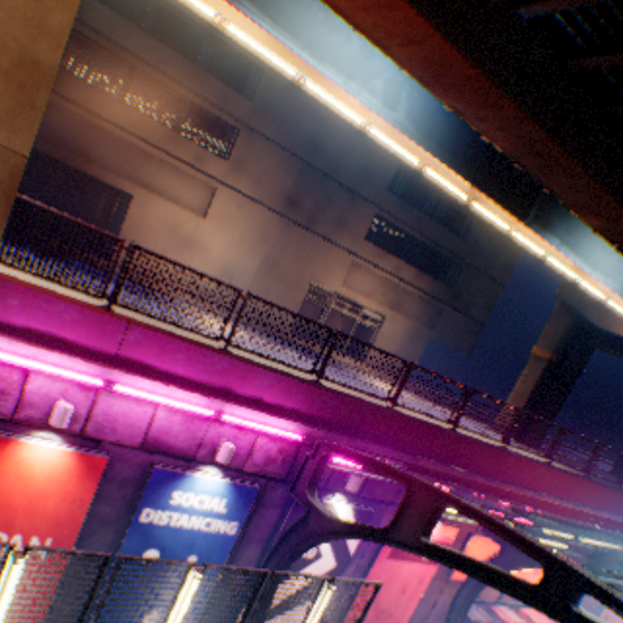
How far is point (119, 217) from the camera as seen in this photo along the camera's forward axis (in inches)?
1274

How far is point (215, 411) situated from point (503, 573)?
6215 millimetres

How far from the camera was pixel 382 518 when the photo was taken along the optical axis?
1597 cm

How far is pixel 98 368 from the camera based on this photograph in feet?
35.9

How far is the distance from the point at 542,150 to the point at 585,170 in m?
1.09

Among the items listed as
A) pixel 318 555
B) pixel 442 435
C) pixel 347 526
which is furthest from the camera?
pixel 442 435

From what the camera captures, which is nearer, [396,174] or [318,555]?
[318,555]

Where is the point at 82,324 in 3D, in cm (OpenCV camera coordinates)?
(-394, 29, 1084)

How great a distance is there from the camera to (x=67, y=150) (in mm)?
29728

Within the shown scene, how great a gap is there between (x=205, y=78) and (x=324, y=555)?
24312 millimetres

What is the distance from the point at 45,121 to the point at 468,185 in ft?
62.1

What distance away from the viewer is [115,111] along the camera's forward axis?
30151 mm

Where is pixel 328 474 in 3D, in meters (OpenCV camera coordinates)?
(0.40, 3.96, 14.52)

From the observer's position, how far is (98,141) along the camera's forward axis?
3032 cm

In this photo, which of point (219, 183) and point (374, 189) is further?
point (374, 189)

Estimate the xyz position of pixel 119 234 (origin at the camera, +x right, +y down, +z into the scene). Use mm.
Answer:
(-9359, -3447, 31549)

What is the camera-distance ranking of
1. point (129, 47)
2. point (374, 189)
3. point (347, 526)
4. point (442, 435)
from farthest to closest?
1. point (374, 189)
2. point (129, 47)
3. point (442, 435)
4. point (347, 526)

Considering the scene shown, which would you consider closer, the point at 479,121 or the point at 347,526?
the point at 347,526

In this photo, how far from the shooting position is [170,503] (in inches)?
488

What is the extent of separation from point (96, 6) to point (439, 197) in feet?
72.4

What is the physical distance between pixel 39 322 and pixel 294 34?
9913 millimetres

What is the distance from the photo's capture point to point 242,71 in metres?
33.8

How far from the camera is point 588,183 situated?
15.5 m
